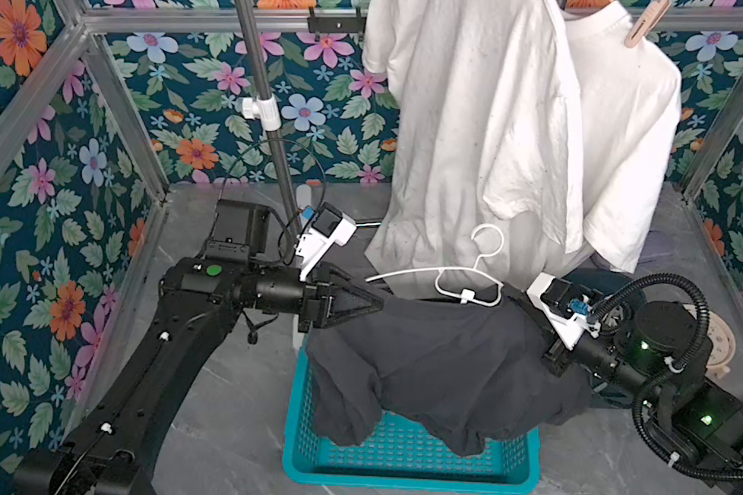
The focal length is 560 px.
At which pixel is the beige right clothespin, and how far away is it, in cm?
(659, 5), 56.8 cm
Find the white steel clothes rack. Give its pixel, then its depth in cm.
(260, 113), 77.8 cm
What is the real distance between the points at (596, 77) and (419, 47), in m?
0.261
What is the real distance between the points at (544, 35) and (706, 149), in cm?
75.2
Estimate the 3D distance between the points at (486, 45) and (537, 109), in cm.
11.1
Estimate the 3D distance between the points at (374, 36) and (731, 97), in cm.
70.9
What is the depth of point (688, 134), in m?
1.164
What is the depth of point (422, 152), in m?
0.926
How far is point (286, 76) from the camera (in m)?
1.055
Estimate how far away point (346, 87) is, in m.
1.075
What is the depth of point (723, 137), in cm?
113.1
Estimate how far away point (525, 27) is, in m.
0.606
